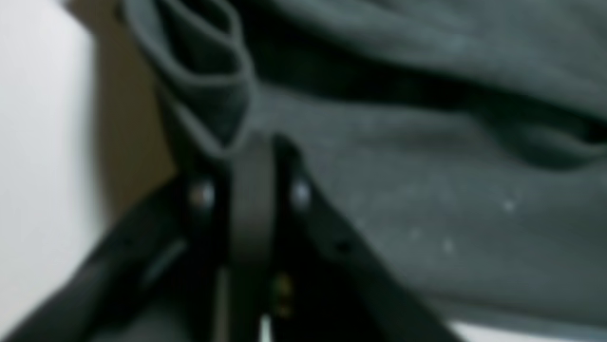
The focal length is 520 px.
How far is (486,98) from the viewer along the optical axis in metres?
0.154

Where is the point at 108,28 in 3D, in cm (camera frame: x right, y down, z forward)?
(-4.7, -3.4, 12.0)

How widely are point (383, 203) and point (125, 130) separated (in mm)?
68

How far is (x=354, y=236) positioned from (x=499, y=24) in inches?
3.91

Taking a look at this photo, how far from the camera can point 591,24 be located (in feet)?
0.576

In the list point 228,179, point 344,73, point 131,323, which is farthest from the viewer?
point 344,73

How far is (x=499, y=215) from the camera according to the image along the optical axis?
15.2cm

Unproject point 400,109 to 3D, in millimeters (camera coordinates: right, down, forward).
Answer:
(25, -16, 146)

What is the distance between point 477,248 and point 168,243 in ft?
0.311

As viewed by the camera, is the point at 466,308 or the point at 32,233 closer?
the point at 32,233

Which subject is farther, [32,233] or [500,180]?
[500,180]

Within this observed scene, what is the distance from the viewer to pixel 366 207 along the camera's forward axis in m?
0.137

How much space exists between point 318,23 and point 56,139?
68 millimetres

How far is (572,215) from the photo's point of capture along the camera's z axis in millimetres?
161

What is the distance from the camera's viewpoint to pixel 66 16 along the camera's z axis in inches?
4.61

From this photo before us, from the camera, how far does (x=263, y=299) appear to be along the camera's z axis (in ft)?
0.327

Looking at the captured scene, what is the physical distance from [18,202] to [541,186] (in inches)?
5.51

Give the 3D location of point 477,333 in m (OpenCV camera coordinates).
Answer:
(0.048, 0.046, 0.150)

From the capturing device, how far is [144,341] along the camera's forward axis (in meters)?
0.079

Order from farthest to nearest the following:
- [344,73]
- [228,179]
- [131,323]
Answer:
1. [344,73]
2. [228,179]
3. [131,323]

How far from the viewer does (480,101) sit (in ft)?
0.506

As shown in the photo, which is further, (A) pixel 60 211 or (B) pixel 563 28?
(B) pixel 563 28

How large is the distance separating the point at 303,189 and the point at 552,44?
4.29 inches
